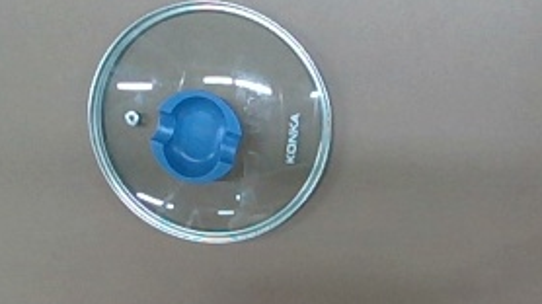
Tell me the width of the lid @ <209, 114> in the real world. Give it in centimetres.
17.0 cm
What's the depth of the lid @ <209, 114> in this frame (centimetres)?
48.8 cm
